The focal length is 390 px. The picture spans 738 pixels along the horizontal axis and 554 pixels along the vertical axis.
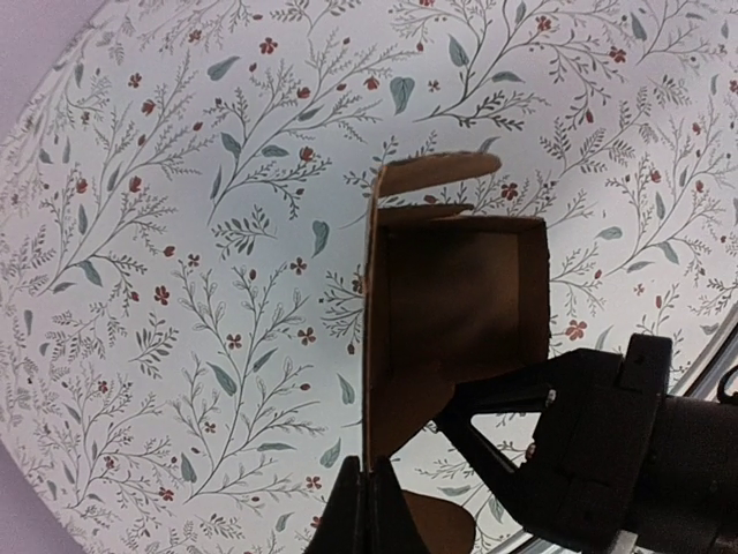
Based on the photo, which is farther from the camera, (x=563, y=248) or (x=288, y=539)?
(x=288, y=539)

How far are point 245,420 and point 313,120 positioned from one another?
255 mm

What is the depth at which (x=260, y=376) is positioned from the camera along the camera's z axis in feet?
1.006

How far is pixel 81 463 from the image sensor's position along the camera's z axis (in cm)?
33.2

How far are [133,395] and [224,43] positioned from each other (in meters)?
0.338

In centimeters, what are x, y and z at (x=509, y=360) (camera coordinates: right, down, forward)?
(10.7, 6.7, 27.6)

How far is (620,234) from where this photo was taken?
0.277 m

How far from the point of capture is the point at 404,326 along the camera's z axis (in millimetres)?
288

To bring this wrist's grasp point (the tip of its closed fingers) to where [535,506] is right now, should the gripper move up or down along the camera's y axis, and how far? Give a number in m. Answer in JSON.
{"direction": "down", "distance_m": 0.019}

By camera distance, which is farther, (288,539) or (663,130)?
(288,539)

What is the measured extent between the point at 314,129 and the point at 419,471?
29.1 cm

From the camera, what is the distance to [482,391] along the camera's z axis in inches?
6.21

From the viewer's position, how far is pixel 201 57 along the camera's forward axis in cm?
30.2

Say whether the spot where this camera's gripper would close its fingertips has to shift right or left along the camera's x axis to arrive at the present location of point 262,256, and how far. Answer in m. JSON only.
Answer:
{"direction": "left", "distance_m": 0.082}

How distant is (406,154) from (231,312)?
187 mm

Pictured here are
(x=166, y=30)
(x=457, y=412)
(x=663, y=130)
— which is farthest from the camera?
(x=166, y=30)

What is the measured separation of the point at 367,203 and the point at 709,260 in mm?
321

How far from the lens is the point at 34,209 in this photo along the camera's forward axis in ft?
1.068

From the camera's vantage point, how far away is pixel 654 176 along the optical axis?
0.271 metres

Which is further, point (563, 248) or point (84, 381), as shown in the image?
point (84, 381)

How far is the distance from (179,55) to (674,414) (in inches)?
16.72

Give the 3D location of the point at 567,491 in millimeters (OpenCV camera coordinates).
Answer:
(59, 64, 92)

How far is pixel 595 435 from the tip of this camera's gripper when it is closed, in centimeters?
6.8

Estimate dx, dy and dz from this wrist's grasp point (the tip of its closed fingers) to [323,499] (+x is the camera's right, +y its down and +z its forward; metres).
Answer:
(-0.038, 0.148, 0.214)

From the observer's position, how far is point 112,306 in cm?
31.8

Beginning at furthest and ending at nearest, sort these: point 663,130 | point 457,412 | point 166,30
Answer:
point 166,30, point 663,130, point 457,412

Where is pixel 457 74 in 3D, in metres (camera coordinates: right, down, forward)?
(0.073, -0.158, 0.284)
